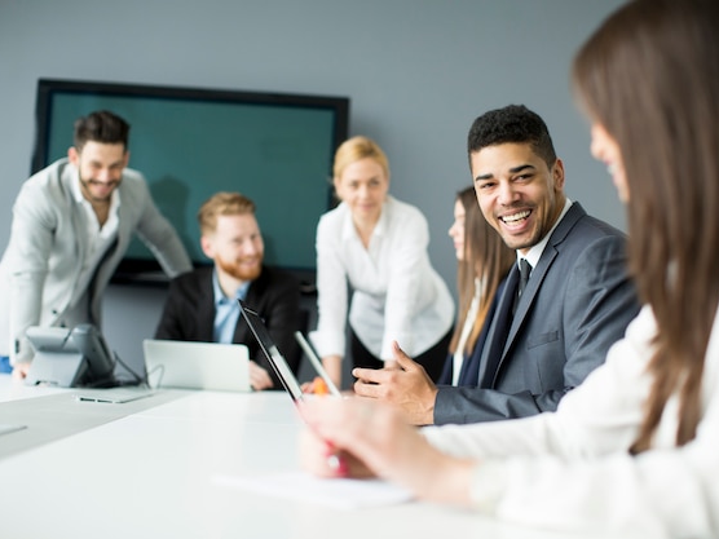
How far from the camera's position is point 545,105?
4309 mm

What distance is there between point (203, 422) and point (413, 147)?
2.69 m

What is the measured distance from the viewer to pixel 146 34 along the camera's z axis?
4.47 m

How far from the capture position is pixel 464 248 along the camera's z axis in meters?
2.84

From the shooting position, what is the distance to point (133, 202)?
13.1 ft

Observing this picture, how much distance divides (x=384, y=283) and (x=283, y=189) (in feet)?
2.95

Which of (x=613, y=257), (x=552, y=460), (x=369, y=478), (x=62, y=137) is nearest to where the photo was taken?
(x=552, y=460)

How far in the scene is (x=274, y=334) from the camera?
3363 millimetres

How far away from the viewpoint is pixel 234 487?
110 cm

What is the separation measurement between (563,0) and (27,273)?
3.03 m

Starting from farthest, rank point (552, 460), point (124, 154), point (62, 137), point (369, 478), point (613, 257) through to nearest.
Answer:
point (62, 137) > point (124, 154) > point (613, 257) > point (369, 478) > point (552, 460)

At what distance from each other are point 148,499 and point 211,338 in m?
2.33

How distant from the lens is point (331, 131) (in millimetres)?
4206

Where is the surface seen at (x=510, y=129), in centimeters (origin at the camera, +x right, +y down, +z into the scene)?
(37, -34, 198)

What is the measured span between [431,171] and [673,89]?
11.4 feet

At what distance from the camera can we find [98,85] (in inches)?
168

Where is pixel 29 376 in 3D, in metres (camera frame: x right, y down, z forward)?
(-1.05, 0.34, 2.61)

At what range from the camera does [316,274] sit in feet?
13.9

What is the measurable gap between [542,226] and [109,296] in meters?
3.00

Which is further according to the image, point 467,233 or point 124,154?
point 124,154

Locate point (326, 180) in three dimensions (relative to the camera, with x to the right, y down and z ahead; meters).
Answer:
(-0.17, -0.46, 4.19)

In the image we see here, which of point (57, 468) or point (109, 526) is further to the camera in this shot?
point (57, 468)

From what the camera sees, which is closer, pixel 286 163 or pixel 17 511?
pixel 17 511
